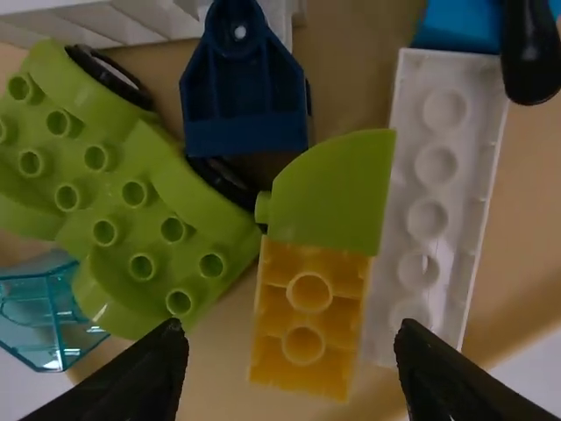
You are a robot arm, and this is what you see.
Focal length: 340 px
A vertical line sweeps across the photo from left to right. Which does it reach last, the beam or the quarter-round?
1. the quarter-round
2. the beam
Answer:
2
Taking x to grow rightward, would the offset dx = x_object - x_centre for the beam be negative or positive?
1. positive
2. negative
Answer:
1
